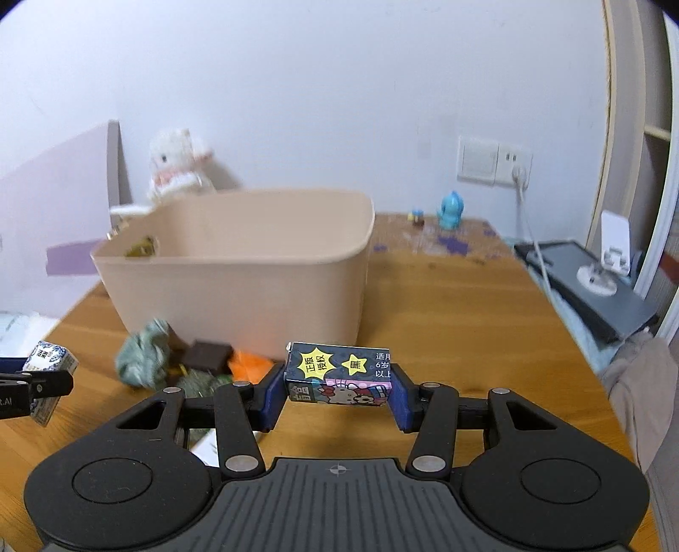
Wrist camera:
**Quick one: depth of the dark cartoon box seen at (x=337, y=375)?**
It's about 130 mm away.

**Quick one: depth of pixel (x=377, y=213)?**
It's about 658 mm away.

**Quick one: depth of pixel (x=206, y=449)?**
It's about 204 mm away.

